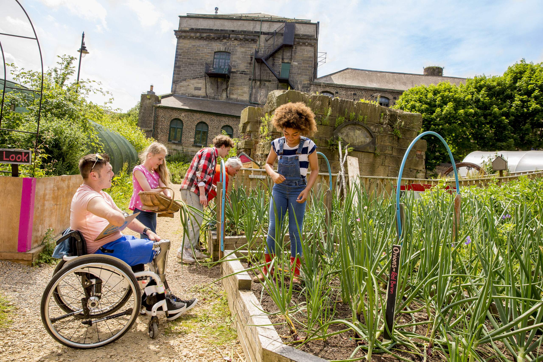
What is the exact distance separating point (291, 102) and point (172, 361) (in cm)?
226

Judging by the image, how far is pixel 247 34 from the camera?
28547mm

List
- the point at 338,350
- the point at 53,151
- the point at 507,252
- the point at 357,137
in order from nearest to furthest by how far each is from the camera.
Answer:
the point at 507,252, the point at 338,350, the point at 53,151, the point at 357,137

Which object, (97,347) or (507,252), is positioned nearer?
(507,252)

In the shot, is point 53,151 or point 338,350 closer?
point 338,350

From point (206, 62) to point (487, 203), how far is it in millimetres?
29094

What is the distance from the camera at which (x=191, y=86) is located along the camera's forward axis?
28406 mm

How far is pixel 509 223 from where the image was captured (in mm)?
2447

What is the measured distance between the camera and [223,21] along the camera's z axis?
94.8 feet

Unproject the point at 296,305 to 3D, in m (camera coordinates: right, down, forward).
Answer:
(0.15, 0.72, 1.83)

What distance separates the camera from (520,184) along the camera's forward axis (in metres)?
4.14

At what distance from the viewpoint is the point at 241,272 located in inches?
73.1

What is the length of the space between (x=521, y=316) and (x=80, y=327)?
2625mm

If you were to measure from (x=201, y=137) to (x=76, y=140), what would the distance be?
20.4 metres

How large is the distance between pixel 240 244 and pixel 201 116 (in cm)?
2299

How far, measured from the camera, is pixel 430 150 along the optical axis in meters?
20.5

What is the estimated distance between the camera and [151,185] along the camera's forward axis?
327 centimetres

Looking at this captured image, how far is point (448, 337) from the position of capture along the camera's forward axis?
166 centimetres

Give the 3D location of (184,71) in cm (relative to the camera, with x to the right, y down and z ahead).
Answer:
(-785, -988, 2866)

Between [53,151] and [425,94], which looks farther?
[425,94]

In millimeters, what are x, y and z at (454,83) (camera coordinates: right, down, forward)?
(17446, -9294, 30125)

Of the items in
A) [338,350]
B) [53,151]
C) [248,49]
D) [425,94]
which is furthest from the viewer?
[248,49]

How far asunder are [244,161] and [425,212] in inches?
217
